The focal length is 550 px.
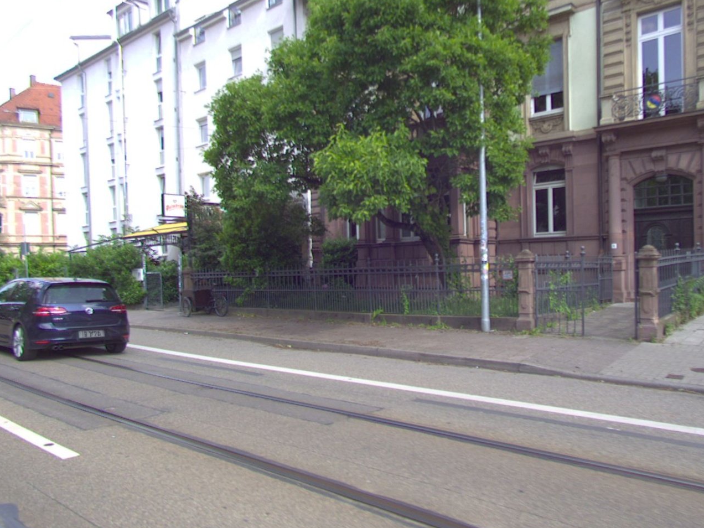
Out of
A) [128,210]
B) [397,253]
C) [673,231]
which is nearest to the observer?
[673,231]

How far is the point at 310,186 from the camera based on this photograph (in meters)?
15.8

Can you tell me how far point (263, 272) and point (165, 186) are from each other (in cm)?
1796

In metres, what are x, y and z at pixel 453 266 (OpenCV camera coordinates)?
(2.79, 0.06, 14.89)

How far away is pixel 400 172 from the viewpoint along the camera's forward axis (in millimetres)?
10944

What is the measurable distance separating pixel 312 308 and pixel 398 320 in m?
5.96

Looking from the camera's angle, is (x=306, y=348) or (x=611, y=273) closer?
(x=306, y=348)

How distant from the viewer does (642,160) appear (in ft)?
48.6

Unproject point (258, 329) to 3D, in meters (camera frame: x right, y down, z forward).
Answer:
(-2.55, 1.76, 15.53)

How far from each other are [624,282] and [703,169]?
3546mm

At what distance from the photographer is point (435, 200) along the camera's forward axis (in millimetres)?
15545

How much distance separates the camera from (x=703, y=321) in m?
11.2

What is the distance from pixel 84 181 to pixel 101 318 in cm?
3567

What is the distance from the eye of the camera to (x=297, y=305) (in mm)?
19343

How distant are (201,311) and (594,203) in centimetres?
1288

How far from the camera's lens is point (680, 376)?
7454 mm

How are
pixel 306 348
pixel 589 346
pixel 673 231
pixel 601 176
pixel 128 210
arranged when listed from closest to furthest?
pixel 589 346
pixel 306 348
pixel 673 231
pixel 601 176
pixel 128 210

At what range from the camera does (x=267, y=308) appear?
17.6 meters

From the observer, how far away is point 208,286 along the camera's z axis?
68.4 ft

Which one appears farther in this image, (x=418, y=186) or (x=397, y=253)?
(x=397, y=253)

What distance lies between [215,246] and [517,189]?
12.2 m

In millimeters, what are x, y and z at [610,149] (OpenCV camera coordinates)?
(7397, -3200, 15195)
